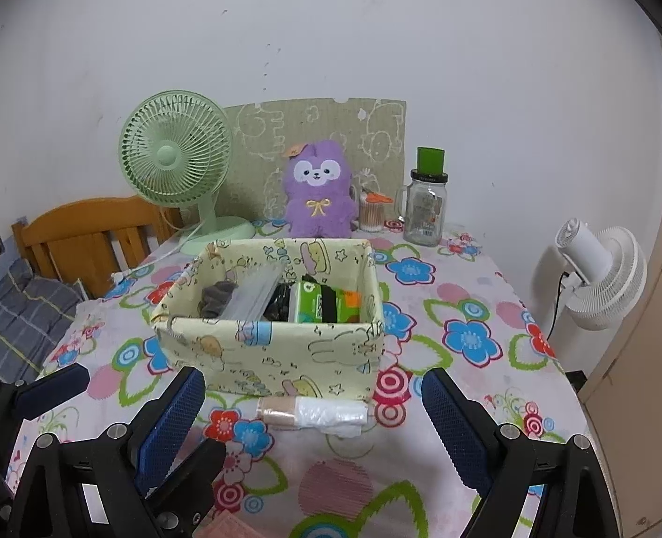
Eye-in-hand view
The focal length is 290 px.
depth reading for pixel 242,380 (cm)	23.5
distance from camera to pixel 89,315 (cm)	36.1
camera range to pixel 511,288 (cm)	41.9
